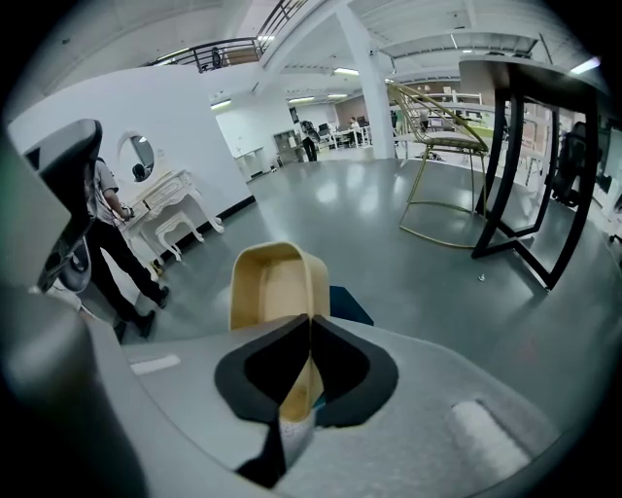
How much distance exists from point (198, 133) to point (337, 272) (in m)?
1.996

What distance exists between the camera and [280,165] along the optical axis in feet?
13.689

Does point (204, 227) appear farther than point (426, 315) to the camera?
Yes

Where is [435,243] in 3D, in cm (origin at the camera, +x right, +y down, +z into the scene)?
(58.6, -0.1, 57.5)

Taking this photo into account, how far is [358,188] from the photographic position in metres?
1.255

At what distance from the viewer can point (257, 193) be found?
2.226 meters

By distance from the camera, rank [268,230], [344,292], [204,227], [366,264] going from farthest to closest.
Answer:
1. [204,227]
2. [268,230]
3. [366,264]
4. [344,292]

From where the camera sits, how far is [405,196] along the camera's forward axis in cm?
93.8

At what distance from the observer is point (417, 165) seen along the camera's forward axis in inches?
52.83

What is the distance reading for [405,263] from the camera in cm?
56.2

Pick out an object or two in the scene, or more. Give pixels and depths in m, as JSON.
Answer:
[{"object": "dark blue trash bin", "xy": [352, 304], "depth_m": 0.266}]

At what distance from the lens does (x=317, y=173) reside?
6.702 feet

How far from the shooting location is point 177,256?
123.5cm

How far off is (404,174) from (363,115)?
254.94 inches

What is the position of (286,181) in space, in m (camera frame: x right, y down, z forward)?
(-0.404, -1.000, 2.234)

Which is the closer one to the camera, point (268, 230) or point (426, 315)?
point (426, 315)

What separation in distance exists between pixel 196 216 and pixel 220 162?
701 mm

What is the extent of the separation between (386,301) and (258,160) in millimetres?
4449
